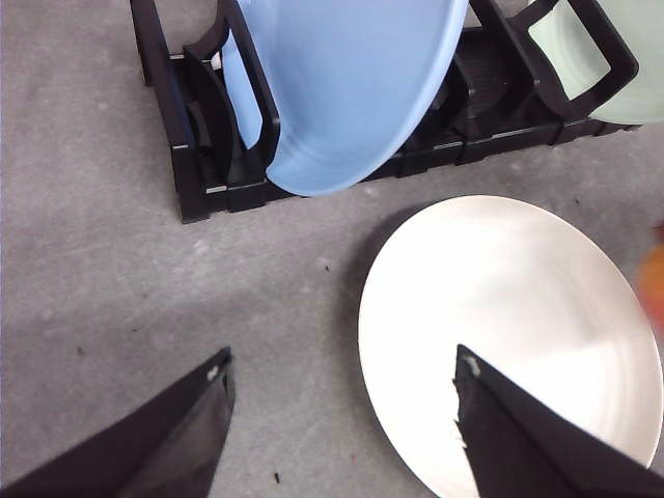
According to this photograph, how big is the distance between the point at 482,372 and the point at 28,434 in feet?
0.776

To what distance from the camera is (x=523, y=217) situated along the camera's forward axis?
13.44 inches

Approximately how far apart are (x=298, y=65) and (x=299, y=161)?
0.063 metres

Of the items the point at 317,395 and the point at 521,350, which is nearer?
the point at 317,395

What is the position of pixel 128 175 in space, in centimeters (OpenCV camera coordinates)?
(-13.8, -4.6, 30.0)

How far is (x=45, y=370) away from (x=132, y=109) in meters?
0.174

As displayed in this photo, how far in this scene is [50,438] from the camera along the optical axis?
237 mm

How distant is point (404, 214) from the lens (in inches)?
13.46

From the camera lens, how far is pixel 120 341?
0.861ft

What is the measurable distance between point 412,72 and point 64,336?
0.740ft

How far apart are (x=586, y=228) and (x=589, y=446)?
0.334 m

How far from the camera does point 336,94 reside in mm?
280

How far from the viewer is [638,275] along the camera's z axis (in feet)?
1.212

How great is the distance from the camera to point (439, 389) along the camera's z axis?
29.3 cm

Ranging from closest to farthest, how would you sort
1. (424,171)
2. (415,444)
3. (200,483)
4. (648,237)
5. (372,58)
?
1. (200,483)
2. (372,58)
3. (415,444)
4. (424,171)
5. (648,237)

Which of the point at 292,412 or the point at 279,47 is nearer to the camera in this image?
the point at 292,412

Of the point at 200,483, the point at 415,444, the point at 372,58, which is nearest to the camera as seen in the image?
the point at 200,483

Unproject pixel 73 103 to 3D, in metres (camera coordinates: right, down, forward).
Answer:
(-0.179, -0.095, 0.311)

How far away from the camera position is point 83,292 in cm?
26.8

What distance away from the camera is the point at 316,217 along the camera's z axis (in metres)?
0.323

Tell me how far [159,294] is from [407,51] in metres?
0.190

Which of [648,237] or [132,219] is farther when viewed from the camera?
[648,237]

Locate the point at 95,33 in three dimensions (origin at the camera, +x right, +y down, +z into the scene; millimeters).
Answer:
(-177, -152, 336)
